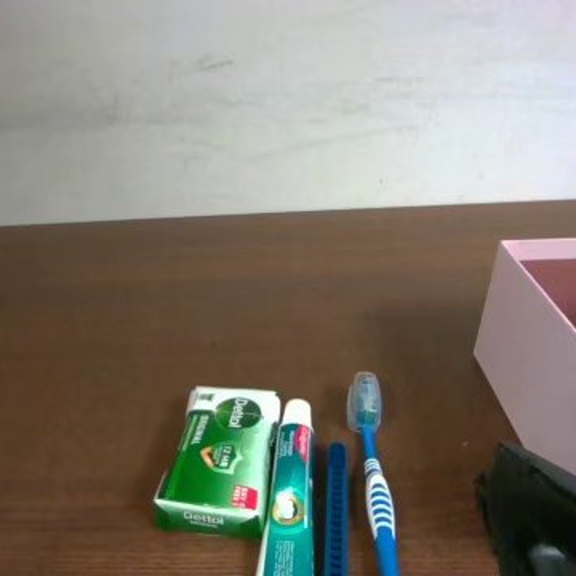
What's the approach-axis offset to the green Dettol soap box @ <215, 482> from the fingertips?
12.5 centimetres
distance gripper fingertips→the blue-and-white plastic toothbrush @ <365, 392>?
24.6 centimetres
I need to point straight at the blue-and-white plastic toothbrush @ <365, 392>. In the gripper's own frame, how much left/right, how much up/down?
8.1 centimetres right, then 12.9 centimetres down
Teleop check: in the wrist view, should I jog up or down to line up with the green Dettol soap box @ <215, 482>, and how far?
13.4 centimetres down
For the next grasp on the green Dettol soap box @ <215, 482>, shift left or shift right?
left
